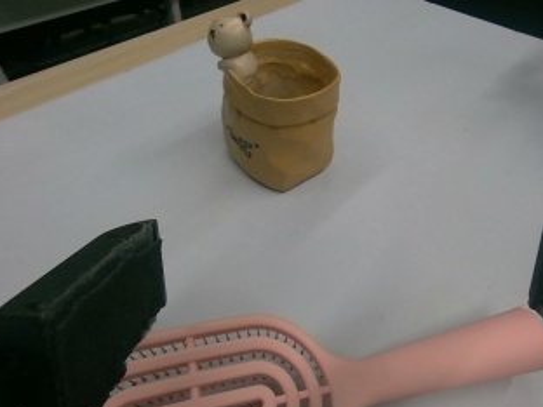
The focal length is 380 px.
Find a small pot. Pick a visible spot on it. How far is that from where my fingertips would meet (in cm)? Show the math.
Where the fingertips would meet: at (345, 233), depth ≈ 11.4 cm
Small pot: at (282, 117), depth ≈ 22.4 cm
Ahead = object depth - fingertip depth = 22.4 - 11.4 = 11.0 cm
Right of the fingertips ≈ -2.8 cm
Down from the fingertips ≈ -6.2 cm
Total distance = √(ahead² + right² + down²) = √(11.0² + (-2.8)² + (-6.2)²) = 12.9 cm
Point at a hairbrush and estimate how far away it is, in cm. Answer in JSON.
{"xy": [293, 369], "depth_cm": 17.0}
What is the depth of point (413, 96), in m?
0.37
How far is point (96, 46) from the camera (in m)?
1.73
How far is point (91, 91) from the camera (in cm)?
34.5
